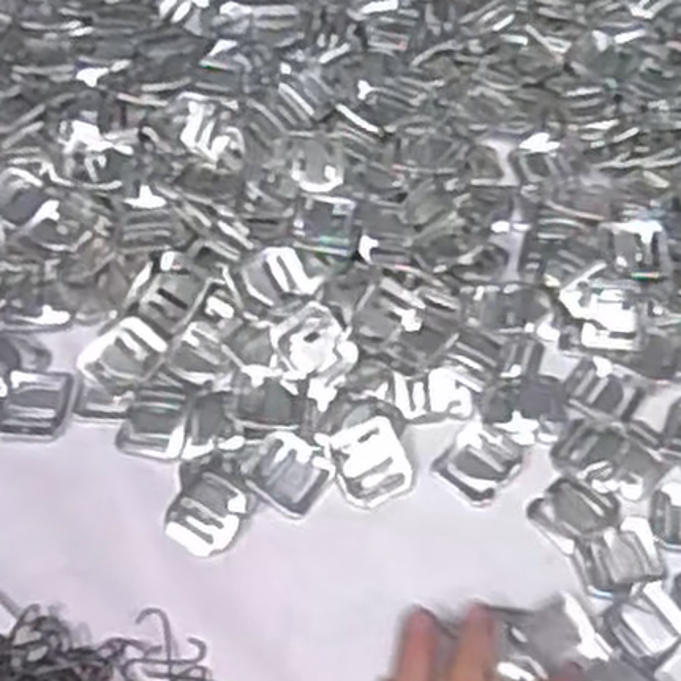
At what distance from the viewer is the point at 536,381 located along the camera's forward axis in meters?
0.523

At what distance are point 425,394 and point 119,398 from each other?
137mm

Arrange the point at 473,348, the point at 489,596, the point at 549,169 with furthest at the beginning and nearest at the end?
the point at 549,169 → the point at 473,348 → the point at 489,596

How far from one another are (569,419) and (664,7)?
10.90 inches

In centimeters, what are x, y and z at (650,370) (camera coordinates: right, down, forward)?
(14.4, 1.4, 52.4)

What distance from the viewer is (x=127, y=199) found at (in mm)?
571

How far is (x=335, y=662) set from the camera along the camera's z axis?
17.82 inches

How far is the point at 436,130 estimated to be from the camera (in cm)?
60.8

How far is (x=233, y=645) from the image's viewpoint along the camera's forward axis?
463 mm

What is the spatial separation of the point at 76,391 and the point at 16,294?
0.208ft

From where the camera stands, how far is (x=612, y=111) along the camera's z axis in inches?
24.02

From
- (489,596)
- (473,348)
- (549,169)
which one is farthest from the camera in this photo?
(549,169)

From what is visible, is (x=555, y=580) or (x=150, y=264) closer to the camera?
(x=555, y=580)

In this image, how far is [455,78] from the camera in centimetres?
63.4

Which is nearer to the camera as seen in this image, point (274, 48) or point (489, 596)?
point (489, 596)

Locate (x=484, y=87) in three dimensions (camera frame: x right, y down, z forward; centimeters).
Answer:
(7.9, -13.9, 62.7)

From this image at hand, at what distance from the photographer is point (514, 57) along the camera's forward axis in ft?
2.101

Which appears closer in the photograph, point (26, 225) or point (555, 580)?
point (555, 580)

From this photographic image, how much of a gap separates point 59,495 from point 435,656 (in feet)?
0.580

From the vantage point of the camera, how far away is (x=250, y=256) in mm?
535

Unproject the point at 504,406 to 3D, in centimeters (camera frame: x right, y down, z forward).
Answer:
(7.5, 3.0, 51.6)

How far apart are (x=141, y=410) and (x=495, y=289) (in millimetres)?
176

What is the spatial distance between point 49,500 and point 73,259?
123 mm
